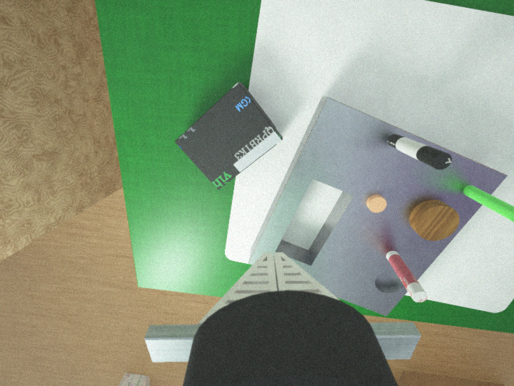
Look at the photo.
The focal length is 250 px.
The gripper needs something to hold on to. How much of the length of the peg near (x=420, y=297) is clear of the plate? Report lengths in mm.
56 mm
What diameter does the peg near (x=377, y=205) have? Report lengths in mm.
16 mm
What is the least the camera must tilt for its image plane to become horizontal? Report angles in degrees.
23°
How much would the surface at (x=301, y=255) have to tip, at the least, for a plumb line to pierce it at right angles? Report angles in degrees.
90°
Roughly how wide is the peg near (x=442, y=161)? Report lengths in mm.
11 mm
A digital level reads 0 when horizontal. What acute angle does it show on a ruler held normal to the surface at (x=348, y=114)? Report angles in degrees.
90°
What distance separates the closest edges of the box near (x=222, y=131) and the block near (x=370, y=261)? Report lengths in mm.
20 mm
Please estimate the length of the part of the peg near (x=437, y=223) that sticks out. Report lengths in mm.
13 mm
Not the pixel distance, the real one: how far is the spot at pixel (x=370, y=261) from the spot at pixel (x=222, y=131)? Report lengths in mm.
203 mm
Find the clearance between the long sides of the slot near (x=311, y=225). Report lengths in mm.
43 mm
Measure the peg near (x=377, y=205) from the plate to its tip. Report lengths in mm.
6 mm
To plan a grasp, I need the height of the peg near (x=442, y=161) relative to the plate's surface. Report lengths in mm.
70 mm
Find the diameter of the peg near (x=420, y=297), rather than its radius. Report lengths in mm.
12 mm
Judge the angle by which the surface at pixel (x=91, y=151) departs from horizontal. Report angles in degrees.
90°
